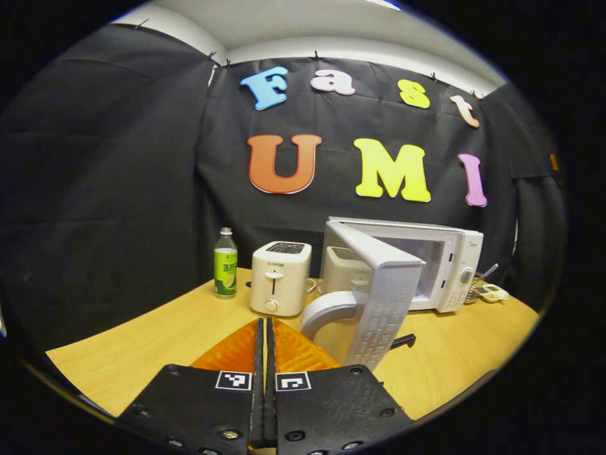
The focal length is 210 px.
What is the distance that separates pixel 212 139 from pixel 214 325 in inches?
31.96

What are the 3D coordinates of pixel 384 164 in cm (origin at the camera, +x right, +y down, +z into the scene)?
(34.9, -29.3, 76.1)

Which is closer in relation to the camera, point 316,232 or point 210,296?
point 210,296

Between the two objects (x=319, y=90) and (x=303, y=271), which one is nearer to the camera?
(x=303, y=271)

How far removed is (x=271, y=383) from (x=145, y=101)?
3.108 feet

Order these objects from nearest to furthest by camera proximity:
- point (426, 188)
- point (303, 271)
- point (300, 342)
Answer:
point (300, 342) → point (303, 271) → point (426, 188)

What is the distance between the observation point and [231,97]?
0.773 m

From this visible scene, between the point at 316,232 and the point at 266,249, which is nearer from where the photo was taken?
the point at 266,249

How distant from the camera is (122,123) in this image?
0.399 meters

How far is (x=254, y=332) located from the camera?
4.60 inches

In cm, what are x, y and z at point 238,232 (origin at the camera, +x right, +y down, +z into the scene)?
(-26.2, 2.2, 79.7)

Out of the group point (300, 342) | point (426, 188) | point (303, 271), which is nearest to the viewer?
point (300, 342)

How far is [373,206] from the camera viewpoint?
30.25 inches

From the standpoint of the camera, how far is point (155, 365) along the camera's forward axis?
0.558 feet

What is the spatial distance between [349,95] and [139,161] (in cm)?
96.6

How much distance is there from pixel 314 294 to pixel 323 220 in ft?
1.110

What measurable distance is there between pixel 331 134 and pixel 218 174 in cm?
52.3

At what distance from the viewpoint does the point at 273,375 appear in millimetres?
67

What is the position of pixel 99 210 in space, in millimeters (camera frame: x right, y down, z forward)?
(-643, -67, 395)

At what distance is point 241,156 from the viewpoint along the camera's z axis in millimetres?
787

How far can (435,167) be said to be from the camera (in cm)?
72.6

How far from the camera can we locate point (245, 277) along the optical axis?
2.061 ft

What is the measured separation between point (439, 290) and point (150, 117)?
3.782 ft
